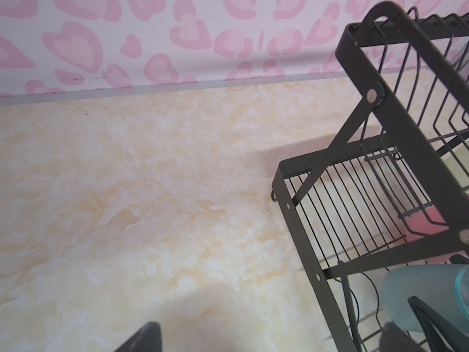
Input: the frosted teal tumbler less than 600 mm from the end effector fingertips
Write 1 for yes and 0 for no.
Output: 1
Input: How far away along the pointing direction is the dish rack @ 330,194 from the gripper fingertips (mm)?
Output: 306 mm
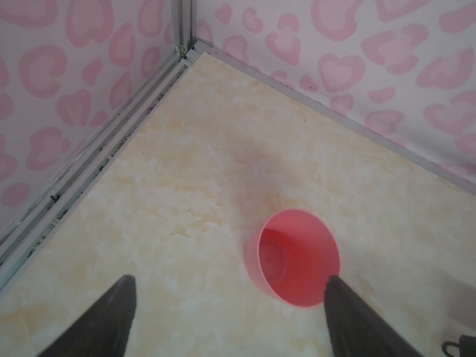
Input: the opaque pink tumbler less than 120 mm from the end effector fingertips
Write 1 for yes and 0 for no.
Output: 0
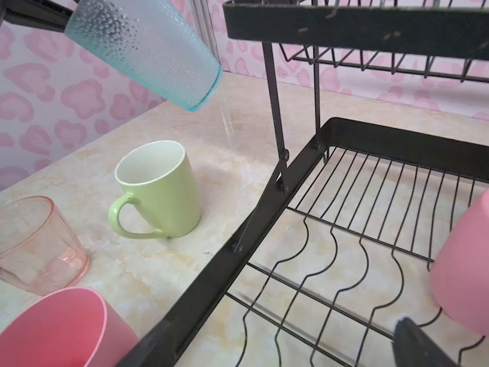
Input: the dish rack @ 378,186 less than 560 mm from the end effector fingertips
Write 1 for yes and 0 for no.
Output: 1
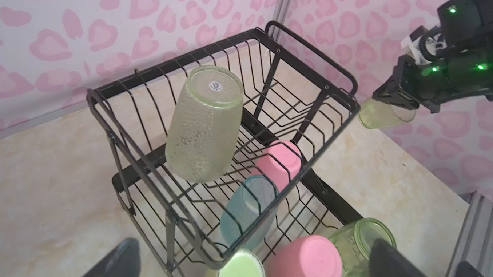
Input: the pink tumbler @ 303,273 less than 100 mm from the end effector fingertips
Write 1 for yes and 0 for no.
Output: 0
